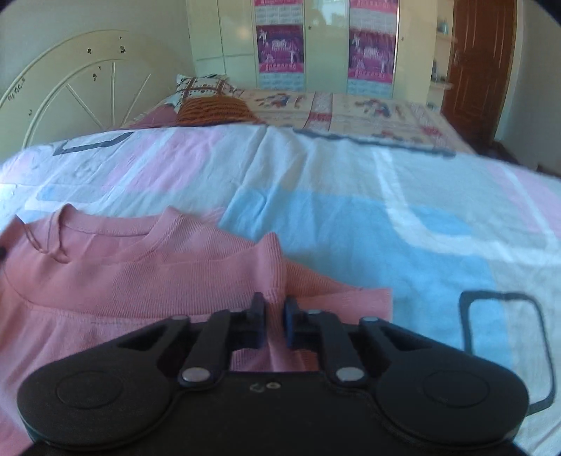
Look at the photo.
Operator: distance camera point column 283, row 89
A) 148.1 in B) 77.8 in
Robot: B
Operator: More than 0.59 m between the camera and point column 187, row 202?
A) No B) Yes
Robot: A
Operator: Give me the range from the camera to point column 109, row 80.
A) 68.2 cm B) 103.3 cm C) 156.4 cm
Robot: B
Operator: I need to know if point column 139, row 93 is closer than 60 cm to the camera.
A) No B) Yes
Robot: A
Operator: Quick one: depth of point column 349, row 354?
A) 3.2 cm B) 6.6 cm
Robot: B
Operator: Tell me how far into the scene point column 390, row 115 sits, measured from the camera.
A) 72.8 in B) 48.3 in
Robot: B
